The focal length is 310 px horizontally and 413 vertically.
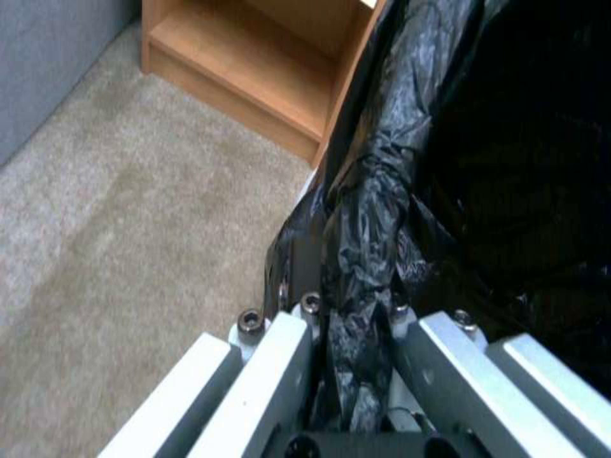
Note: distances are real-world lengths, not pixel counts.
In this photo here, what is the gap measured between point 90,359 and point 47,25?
13.75 inches

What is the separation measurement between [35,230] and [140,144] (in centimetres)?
18.6

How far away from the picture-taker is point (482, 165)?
0.199 metres

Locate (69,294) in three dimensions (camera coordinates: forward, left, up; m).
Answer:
(0.382, 0.291, -0.061)

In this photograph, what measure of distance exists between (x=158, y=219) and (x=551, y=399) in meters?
0.499

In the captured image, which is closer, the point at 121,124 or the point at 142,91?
the point at 121,124

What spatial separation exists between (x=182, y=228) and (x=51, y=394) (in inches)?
8.75

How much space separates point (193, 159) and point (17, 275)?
278 millimetres

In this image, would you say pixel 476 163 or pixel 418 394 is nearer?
pixel 418 394

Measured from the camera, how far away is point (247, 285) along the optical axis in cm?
48.5

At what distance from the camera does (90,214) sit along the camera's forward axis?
1.443ft

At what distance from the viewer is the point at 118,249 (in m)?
0.432

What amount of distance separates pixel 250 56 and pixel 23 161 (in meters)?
0.426

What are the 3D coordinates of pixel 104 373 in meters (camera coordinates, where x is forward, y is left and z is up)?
(0.358, 0.232, -0.126)

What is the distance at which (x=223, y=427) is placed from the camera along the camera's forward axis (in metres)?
0.062

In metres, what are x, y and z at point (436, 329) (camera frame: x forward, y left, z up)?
(0.085, -0.036, -0.021)

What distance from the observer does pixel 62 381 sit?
339 millimetres

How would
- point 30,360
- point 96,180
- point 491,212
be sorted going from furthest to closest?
point 96,180
point 30,360
point 491,212

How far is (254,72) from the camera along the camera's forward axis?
0.657m

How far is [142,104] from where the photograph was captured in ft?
1.897

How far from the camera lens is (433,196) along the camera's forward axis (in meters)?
0.212

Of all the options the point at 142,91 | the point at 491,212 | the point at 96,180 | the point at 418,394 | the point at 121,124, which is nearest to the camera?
the point at 418,394

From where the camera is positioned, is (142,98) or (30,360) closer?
(30,360)
